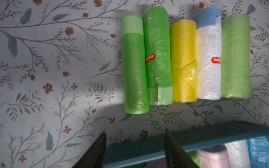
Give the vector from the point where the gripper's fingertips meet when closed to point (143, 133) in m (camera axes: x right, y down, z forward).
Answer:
(0.017, 0.041, 0.090)

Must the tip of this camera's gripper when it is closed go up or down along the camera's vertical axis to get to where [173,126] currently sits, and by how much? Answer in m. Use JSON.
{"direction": "down", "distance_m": 0.031}

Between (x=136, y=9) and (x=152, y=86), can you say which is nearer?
(x=152, y=86)

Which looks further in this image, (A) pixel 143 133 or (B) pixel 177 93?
(A) pixel 143 133

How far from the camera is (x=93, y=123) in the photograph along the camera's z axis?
0.177 m

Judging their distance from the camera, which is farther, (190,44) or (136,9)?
(136,9)

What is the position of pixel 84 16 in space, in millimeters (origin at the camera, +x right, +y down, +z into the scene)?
(-93, -117, 176)

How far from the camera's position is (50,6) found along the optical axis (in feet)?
0.563

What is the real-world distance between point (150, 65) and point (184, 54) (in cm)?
5.8

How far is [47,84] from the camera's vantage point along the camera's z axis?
17.0 cm

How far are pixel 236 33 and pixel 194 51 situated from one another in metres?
0.077

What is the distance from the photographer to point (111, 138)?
180 millimetres

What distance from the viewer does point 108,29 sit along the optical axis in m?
0.180

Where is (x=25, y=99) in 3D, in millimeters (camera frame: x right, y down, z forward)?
(-194, 26, 167)

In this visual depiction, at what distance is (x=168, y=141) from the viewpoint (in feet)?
0.265

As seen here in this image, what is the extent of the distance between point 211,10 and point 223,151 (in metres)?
0.212

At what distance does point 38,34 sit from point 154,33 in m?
0.205

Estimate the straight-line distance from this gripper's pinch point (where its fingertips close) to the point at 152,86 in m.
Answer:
0.072

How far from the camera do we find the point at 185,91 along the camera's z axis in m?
0.151

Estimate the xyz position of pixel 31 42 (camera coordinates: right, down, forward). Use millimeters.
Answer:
(-184, -69, 169)

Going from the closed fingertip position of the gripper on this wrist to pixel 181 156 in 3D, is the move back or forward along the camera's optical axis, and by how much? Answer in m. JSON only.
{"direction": "back", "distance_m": 0.031}

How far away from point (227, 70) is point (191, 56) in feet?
0.227

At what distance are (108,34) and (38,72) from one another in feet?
0.463

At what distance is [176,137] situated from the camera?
0.154 metres

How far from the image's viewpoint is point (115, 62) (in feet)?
0.593
